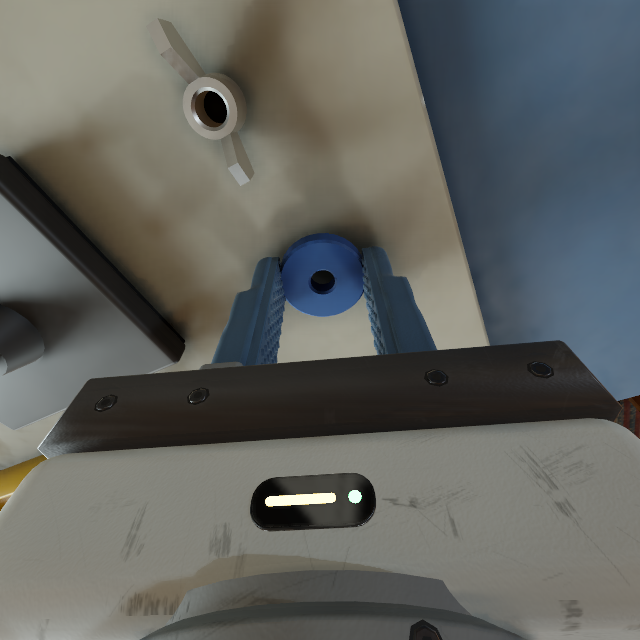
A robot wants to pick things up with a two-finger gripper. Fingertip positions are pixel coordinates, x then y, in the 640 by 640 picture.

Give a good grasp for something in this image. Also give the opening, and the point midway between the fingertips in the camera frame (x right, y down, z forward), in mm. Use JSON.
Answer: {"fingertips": [[180, 147], [255, 57]], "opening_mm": 41, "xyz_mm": [-37, -76, 121]}

